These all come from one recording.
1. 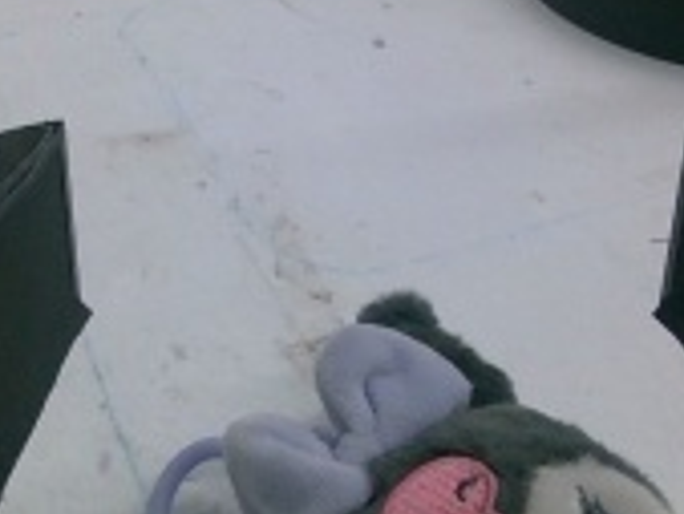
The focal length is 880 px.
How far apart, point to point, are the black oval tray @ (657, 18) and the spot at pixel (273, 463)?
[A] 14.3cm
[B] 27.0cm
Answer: B
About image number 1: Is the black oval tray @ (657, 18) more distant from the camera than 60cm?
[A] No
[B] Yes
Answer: A
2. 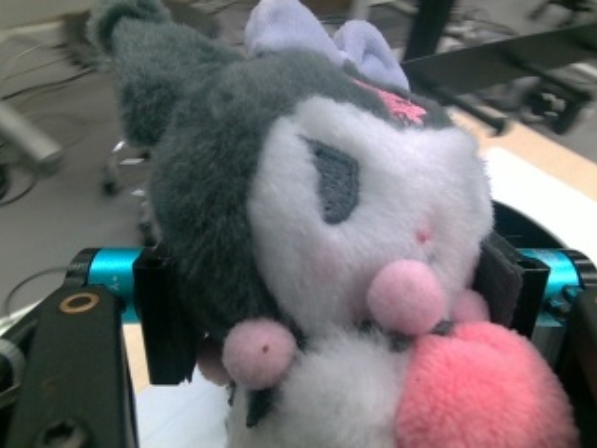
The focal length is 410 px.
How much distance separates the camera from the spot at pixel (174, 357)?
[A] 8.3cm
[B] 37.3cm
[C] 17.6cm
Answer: A
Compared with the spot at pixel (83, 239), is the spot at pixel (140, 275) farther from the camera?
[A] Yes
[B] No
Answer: B
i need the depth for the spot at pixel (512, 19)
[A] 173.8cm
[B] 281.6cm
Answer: B
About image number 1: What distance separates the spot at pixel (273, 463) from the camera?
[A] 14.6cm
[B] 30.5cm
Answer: A
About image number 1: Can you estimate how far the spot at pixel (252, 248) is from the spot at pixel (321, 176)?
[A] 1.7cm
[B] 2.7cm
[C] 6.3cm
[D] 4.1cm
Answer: D
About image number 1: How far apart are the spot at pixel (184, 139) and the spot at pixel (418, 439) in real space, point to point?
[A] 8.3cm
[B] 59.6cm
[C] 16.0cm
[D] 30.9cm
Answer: C
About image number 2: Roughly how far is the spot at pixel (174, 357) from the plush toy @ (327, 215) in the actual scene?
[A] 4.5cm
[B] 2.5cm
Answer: A
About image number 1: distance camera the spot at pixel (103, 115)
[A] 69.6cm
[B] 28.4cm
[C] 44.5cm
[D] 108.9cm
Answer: B
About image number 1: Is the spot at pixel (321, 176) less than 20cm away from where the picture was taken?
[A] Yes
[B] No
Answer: B
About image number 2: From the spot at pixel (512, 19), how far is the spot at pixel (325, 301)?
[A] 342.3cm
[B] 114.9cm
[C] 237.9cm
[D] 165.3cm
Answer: A
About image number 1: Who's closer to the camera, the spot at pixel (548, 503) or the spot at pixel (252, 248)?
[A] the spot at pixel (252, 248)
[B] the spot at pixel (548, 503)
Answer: B
